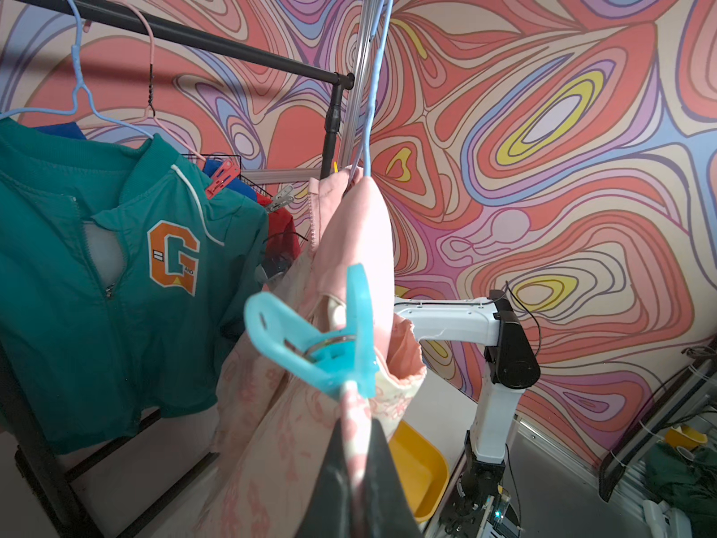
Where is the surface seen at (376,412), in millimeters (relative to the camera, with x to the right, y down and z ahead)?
(9, 67, 152)

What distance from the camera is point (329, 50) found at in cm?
85.5

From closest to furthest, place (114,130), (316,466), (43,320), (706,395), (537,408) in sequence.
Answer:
(316,466), (43,320), (114,130), (706,395), (537,408)

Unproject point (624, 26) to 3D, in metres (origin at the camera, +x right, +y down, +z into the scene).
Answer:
(0.503, -0.431, 0.572)

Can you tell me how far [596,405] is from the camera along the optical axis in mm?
768

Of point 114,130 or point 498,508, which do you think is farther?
point 498,508

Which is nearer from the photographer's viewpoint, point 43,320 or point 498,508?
point 43,320

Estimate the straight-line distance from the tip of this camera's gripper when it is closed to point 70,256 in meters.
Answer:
0.39

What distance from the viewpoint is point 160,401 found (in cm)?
45.0

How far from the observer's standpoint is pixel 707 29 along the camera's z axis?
0.52 meters

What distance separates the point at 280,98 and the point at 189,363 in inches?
26.70

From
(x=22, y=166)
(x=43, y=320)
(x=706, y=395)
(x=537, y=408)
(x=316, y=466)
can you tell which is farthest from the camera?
(x=537, y=408)

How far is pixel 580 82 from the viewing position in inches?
24.80

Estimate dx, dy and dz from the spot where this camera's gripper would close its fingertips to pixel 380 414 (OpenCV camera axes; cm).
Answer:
(1.3, 1.9, 5.7)

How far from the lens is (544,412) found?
850 mm

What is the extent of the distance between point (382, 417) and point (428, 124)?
0.85m

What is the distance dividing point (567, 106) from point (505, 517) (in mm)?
832

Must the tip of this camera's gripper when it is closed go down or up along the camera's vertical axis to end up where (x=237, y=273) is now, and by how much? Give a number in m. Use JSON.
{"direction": "up", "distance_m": 0.044}

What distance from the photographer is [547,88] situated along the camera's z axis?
2.184ft

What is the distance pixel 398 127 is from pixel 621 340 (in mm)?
765

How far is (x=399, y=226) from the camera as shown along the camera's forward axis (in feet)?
3.24

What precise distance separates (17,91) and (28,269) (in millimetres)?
363

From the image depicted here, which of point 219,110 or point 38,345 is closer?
point 38,345

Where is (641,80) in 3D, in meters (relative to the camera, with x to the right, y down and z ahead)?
(0.538, -0.336, 0.578)

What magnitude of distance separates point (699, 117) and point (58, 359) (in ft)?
3.43

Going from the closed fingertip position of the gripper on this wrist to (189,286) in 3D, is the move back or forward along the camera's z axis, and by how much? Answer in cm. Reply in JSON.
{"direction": "forward", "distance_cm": 30.0}

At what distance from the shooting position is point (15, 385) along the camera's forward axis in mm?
326
